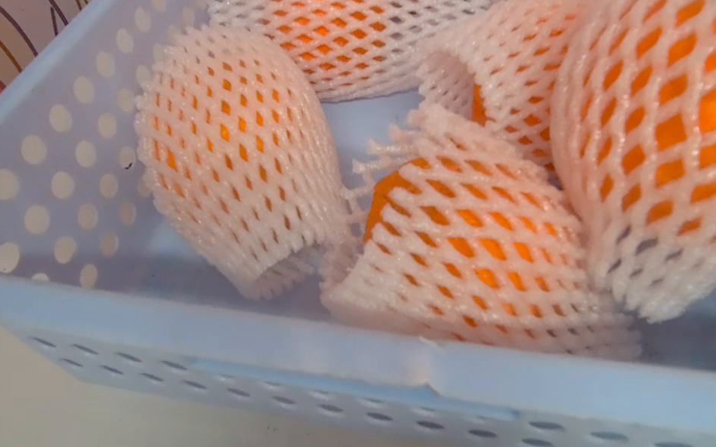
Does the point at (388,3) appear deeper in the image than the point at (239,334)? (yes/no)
Yes.

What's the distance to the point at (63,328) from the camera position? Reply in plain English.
The depth is 0.109 metres.

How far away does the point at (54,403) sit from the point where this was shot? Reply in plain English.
Maybe 0.190 metres.

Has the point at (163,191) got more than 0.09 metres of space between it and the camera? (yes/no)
Yes.

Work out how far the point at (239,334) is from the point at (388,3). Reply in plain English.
~0.183 metres

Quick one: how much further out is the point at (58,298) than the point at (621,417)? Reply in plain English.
Around 0.028 metres, I think.

